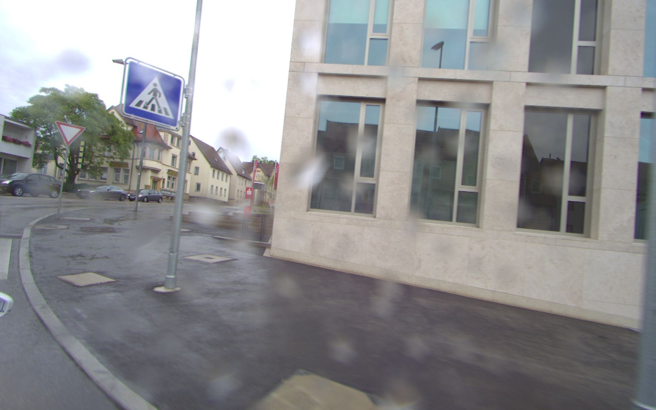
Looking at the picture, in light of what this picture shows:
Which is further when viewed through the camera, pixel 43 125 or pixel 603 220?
pixel 43 125

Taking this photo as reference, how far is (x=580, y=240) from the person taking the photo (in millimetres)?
8432

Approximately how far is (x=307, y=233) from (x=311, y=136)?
256cm

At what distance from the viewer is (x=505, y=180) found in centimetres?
868

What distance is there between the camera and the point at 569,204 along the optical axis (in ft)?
28.8

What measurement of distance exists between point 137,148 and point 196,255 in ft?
158

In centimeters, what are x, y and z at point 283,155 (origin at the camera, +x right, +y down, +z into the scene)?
(-129, -155, 937)

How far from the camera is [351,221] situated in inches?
359

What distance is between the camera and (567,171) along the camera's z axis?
8796 mm

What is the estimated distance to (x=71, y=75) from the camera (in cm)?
437

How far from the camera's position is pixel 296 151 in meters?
9.35

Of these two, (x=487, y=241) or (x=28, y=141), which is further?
(x=28, y=141)

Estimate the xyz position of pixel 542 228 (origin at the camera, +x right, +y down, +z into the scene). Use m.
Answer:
(5.57, 0.35, 8.84)

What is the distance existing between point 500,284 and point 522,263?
0.76 meters

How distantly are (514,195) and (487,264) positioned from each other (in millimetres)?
1835

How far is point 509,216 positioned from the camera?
28.3ft

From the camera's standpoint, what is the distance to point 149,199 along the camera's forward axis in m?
37.1

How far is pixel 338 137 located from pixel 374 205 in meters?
2.09

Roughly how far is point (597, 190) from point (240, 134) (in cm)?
887

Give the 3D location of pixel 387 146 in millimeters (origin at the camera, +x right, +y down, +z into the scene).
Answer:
(1571, -1742, 9068)

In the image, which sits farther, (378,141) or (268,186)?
(268,186)
